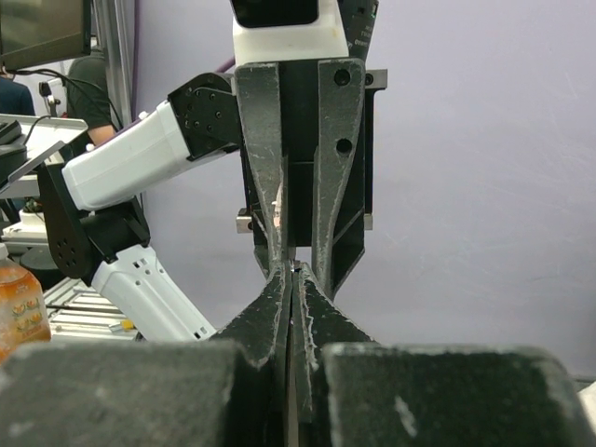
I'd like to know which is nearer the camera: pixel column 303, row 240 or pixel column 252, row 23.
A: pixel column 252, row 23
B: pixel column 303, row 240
A: pixel column 252, row 23

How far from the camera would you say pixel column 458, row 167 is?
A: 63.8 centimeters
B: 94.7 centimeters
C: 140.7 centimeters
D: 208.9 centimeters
A: 63.8 centimeters

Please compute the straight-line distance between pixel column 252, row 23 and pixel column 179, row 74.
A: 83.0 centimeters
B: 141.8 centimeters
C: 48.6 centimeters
C: 48.6 centimeters

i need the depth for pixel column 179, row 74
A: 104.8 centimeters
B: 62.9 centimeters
B: 62.9 centimeters

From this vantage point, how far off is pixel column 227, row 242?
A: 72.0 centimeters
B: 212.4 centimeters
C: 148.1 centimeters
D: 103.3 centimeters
A: 72.0 centimeters

